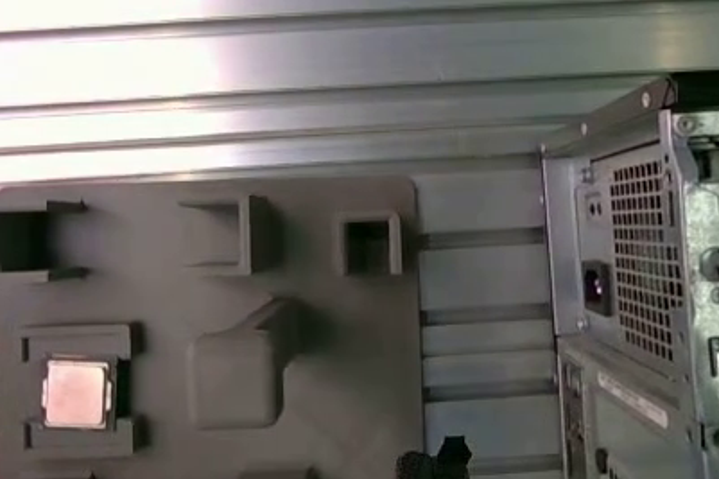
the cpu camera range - 14 inches
